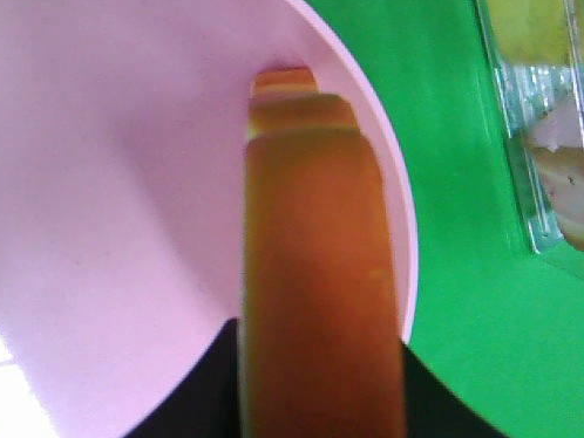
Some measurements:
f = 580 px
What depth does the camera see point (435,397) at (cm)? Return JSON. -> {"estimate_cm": 8.6}
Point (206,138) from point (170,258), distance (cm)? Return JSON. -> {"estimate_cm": 4.1}
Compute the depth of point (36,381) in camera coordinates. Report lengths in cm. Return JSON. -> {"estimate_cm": 18.0}
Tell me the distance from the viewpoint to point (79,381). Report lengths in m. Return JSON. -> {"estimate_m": 0.185}
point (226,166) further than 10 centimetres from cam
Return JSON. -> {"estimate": true}
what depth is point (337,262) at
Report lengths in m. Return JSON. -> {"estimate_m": 0.072}
